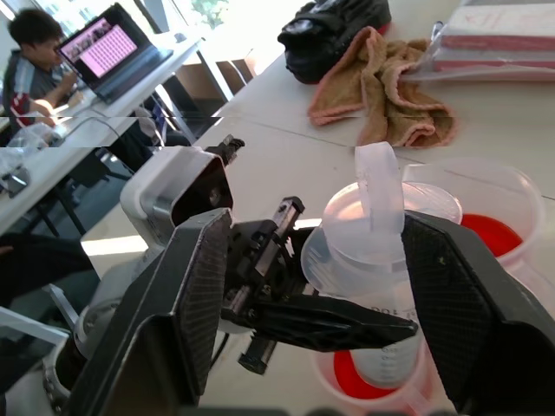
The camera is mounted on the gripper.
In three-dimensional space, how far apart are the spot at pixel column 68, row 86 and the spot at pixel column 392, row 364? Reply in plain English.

The direct distance between the spot at pixel column 68, row 86 and the spot at pixel column 392, row 364 works out to 178.1 cm.

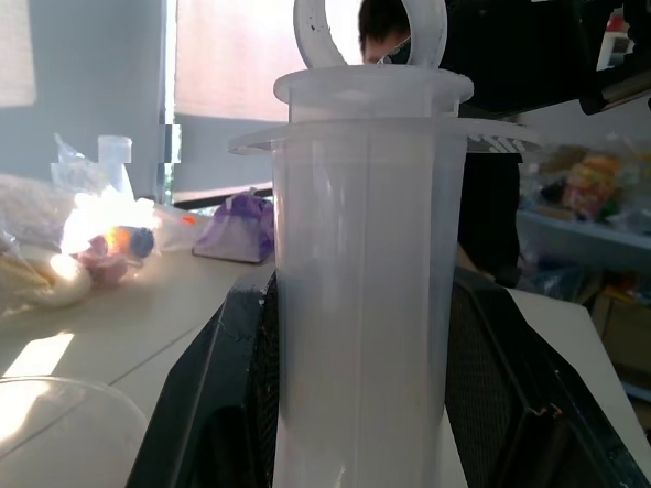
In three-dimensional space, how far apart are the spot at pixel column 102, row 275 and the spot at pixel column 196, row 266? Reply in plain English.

The direct distance between the spot at pixel column 102, row 275 and the spot at pixel column 196, row 266 works out to 13.5 cm.

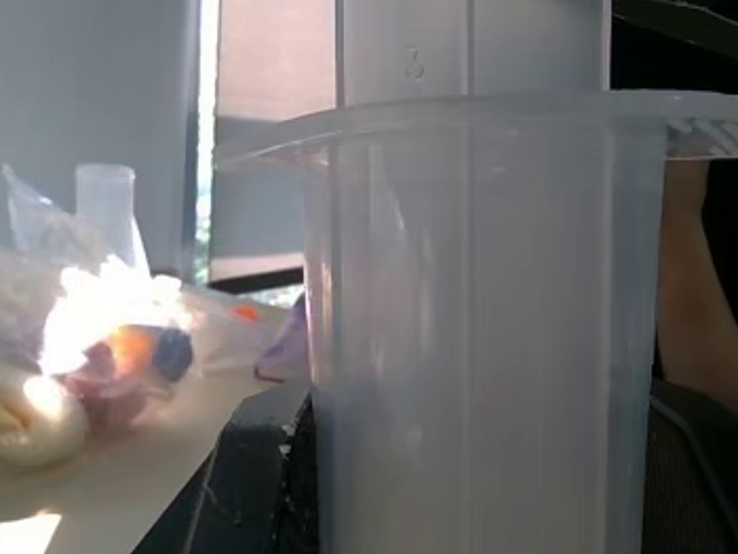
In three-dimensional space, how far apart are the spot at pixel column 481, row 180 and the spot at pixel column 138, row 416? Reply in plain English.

The direct distance between the spot at pixel column 481, row 180 and the spot at pixel column 138, row 416 works out to 47.3 cm.

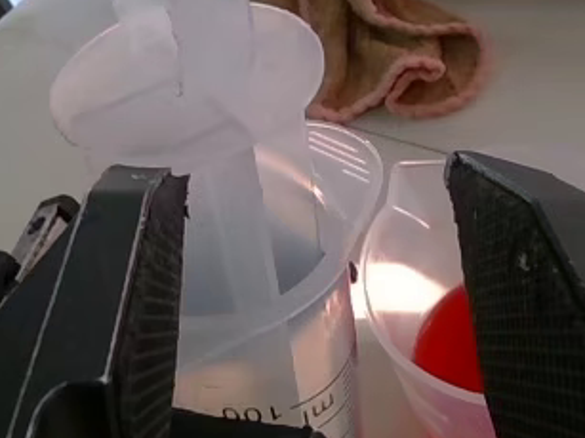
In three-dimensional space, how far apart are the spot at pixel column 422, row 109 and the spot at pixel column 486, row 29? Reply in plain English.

The direct distance between the spot at pixel column 422, row 109 and the spot at pixel column 486, row 29 works out to 7.8 cm.

